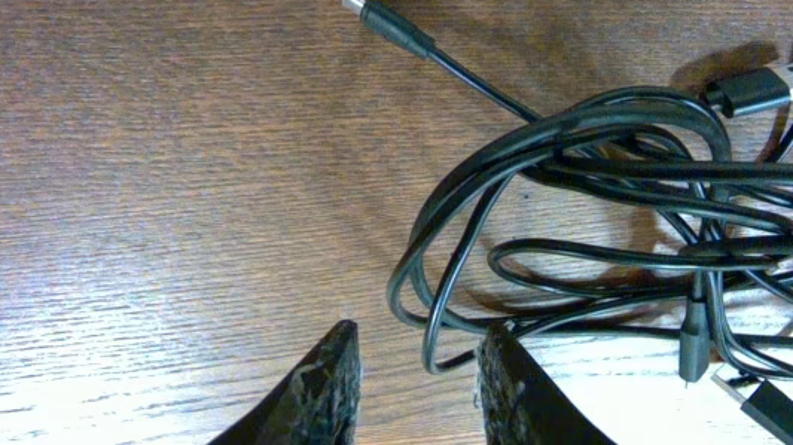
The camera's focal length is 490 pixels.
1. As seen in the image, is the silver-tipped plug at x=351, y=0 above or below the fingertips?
above
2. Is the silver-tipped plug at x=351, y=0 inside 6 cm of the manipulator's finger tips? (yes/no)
no
